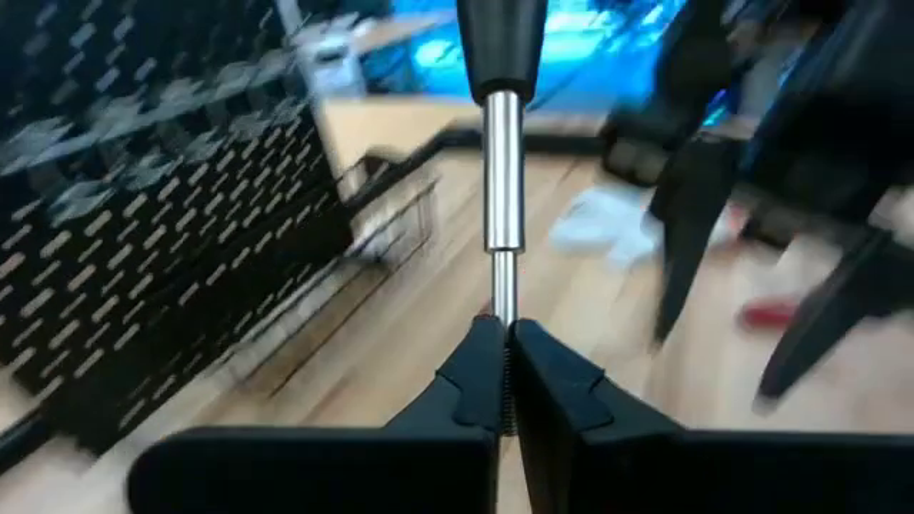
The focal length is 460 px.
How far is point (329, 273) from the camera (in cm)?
48.8
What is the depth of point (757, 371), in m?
0.322
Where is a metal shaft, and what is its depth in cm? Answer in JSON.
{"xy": [503, 112], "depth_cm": 10.4}
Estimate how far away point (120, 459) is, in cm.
34.5
